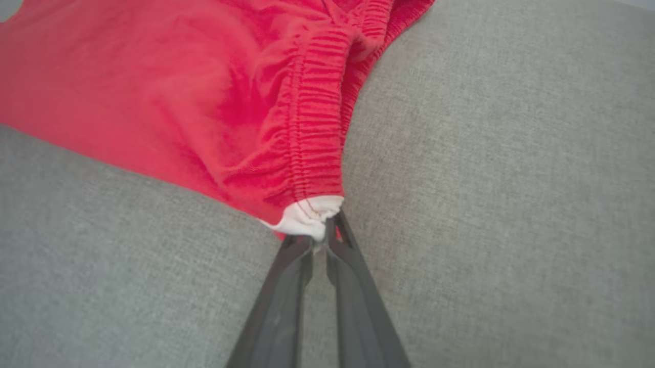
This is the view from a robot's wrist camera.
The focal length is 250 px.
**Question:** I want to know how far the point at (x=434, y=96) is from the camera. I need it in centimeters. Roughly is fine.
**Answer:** 13 centimeters or so.

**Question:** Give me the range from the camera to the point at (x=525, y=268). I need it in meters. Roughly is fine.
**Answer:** It's roughly 0.10 meters from the lens.

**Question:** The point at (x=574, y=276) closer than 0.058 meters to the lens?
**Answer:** no

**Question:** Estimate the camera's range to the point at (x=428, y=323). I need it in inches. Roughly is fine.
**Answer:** Maybe 4 inches.

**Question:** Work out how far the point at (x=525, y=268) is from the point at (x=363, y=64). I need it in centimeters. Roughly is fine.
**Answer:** Roughly 12 centimeters.

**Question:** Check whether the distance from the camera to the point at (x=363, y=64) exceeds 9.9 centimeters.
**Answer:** yes

